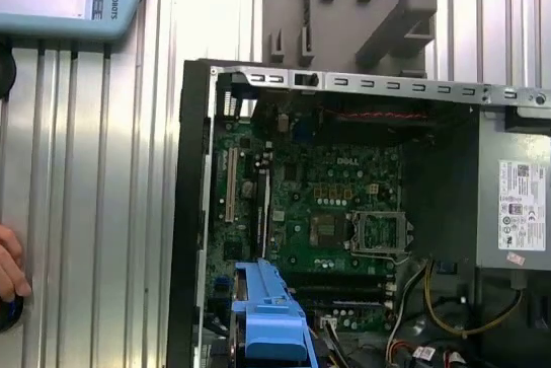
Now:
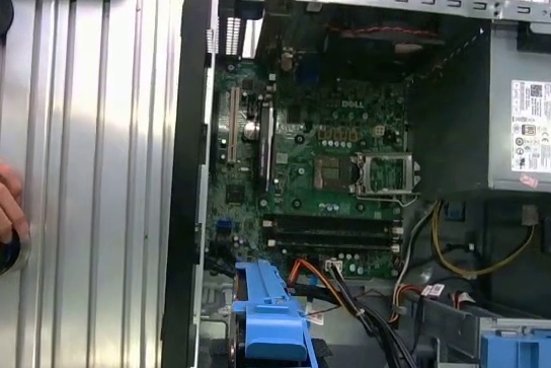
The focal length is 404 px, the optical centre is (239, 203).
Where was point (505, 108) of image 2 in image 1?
[493, 188]
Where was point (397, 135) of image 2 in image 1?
[391, 192]
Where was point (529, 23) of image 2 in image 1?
[516, 107]
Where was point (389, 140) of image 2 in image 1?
[383, 197]
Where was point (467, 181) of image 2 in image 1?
[457, 252]
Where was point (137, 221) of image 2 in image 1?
[137, 276]
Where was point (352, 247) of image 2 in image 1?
[347, 304]
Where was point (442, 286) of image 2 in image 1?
[432, 350]
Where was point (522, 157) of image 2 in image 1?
[509, 236]
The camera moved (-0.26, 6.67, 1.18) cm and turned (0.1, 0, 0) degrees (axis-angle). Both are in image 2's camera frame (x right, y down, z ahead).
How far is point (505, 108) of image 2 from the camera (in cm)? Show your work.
Match in image 1: (493, 188)
Lens distortion: small
Without the rotation = (493, 188) rotated by (-0.1, 0, 0) degrees = (493, 189)
Shift in y = 189 - 108 = 81 px
Pixels from centre = 189 - 203 = -14 px
Depth = (focal length × move down - pixels from centre × move ahead) / shift = (404 × 6.67 - (-14) × 1.18) / 81 = (2694.68 - (-16.52)) / 81 = 2711.2 / 81 = 33.5 cm
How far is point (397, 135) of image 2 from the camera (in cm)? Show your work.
Match in image 1: (391, 192)
Lens distortion: small
Without the rotation = (391, 192) rotated by (-0.1, 0, 0) degrees = (391, 193)
Shift in y = 193 - 135 = 58 px
Pixels from centre = 193 - 203 = -10 px
Depth = (focal length × move down - pixels from centre × move ahead) / shift = (404 × 6.67 - (-10) × 1.18) / 58 = (2694.68 - (-11.8)) / 58 = 2706.48 / 58 = 46.7 cm
